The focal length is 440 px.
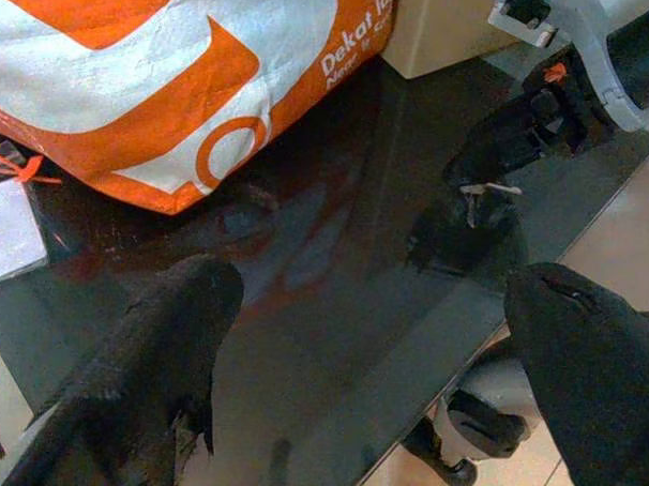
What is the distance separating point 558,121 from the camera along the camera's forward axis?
24.5 cm

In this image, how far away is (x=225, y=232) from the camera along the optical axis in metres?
0.304

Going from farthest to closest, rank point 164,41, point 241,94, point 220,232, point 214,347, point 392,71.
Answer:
point 392,71
point 220,232
point 241,94
point 164,41
point 214,347

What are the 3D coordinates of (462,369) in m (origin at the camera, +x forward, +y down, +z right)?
(0.263, 0.078, 0.084)

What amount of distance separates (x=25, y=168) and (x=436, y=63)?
0.344 metres

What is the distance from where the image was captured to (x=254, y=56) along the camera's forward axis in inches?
10.13

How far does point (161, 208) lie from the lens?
11.31 inches

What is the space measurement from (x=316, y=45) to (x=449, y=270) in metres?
0.176

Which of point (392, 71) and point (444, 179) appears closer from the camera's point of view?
point (444, 179)

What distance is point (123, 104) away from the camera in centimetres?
22.7

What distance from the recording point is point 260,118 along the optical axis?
292 millimetres

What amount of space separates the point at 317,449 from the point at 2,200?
0.270 meters

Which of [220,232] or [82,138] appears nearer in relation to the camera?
[82,138]

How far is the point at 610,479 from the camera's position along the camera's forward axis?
0.214 ft

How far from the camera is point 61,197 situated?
1.009ft

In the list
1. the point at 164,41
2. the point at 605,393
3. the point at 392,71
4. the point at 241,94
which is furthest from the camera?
the point at 392,71

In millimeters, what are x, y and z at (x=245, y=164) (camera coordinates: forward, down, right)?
(334, -59, -60)

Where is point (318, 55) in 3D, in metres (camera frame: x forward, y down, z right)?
(0.300, -0.128, -0.004)

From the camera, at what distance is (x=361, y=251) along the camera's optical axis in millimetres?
300

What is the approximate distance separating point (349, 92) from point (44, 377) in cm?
30.4

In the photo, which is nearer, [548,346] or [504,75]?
[548,346]

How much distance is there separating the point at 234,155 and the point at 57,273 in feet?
0.446
